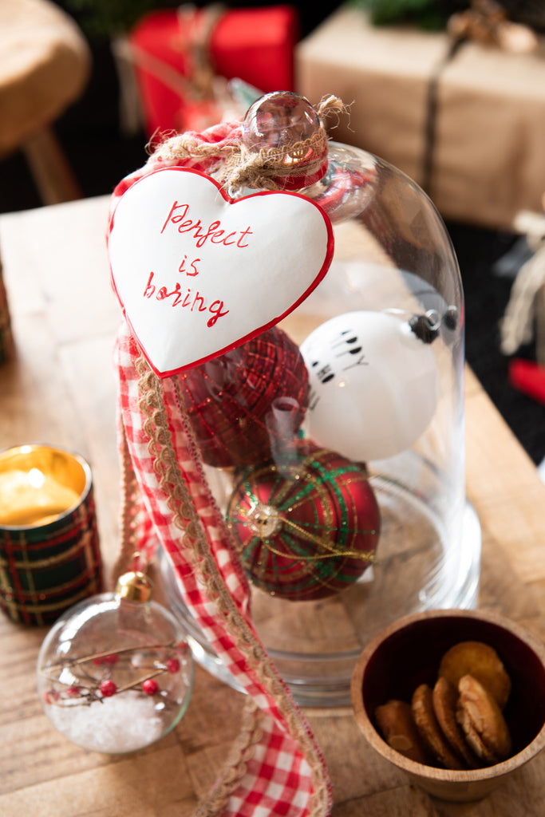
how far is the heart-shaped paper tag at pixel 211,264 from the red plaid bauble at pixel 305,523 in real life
about 140 mm
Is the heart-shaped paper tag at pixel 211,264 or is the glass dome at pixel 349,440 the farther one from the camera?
the glass dome
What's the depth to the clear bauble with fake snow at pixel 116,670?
about 594 mm
